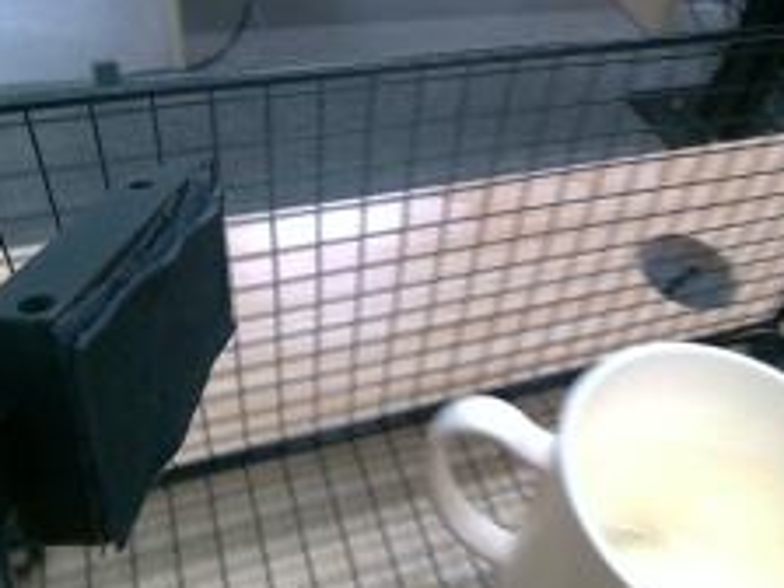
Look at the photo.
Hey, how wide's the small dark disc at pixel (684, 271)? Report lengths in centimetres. Approximately 4.6 centimetres.
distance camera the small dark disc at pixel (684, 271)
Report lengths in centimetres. Approximately 37.6 centimetres.
